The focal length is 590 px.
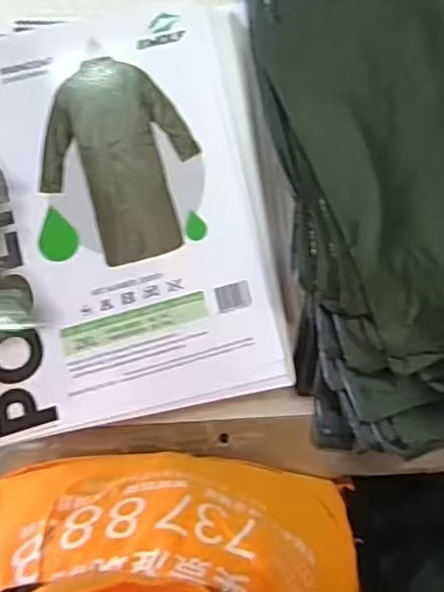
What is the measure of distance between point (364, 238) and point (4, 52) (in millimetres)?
302

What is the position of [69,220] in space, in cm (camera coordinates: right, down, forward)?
(-10.9, -5.8, 45.5)

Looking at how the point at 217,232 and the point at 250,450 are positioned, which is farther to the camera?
the point at 250,450

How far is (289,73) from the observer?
0.437 metres

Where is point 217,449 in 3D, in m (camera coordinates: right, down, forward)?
(0.000, 0.115, 0.493)

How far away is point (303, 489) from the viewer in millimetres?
474

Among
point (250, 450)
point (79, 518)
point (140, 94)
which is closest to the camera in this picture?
point (79, 518)

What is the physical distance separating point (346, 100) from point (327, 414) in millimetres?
245

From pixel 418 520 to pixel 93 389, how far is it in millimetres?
716

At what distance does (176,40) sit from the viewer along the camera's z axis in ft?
1.446

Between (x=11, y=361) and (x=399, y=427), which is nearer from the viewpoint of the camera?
(x=399, y=427)

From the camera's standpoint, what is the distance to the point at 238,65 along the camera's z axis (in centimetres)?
43.8

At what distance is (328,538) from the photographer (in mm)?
447

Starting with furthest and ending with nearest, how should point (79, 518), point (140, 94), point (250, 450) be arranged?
point (250, 450) > point (140, 94) > point (79, 518)

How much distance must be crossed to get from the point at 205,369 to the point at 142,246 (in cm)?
10.2

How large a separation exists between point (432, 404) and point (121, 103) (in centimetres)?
31.9

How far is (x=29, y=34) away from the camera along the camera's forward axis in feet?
1.485

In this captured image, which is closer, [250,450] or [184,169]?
[184,169]

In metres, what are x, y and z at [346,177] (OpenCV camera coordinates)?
(0.092, -0.089, 0.425)

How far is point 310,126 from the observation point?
432 millimetres

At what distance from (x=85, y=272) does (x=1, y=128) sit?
0.123 m

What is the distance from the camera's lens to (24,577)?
0.376 meters

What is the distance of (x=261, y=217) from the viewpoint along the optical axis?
449 millimetres
